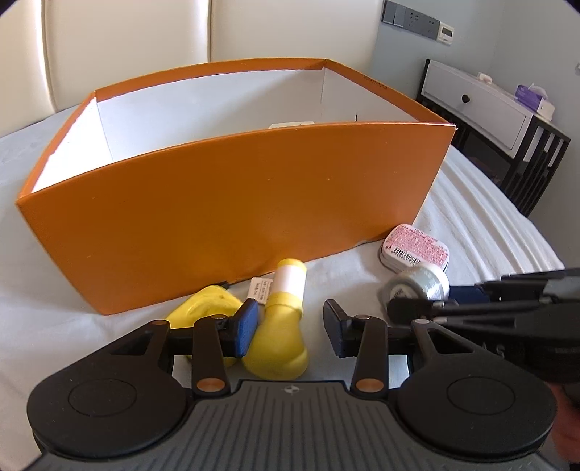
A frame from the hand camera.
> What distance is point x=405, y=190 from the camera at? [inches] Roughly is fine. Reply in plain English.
Seen from the camera, point x=405, y=190 lies at a depth of 8in.
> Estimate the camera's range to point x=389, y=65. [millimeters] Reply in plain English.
From where the picture was taken, point x=389, y=65 is about 741mm away.
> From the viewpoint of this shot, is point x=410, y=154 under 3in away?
No.
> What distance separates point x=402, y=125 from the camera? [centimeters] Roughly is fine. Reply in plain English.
The camera is separated from point x=402, y=125 by 15cm.
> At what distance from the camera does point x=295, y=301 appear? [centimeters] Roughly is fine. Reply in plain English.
Along the camera's viewing axis, point x=295, y=301 is 15cm out.
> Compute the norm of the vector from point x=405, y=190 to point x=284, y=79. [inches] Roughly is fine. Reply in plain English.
The distance separating point x=405, y=190 and point x=284, y=79 is roughly 8in.
